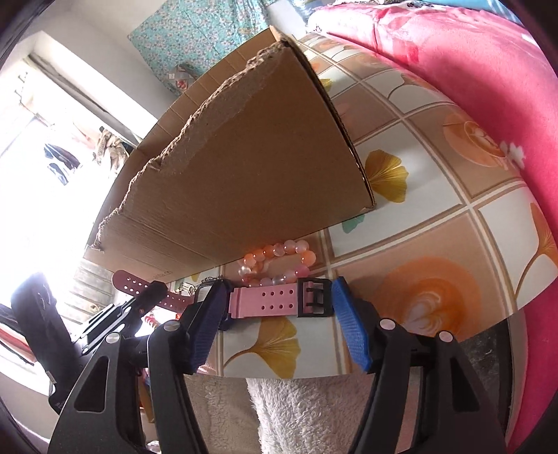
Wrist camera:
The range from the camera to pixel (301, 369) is 11.0 centimetres.
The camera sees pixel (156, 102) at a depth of 144.9 centimetres.
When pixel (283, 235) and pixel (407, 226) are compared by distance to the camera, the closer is pixel (407, 226).
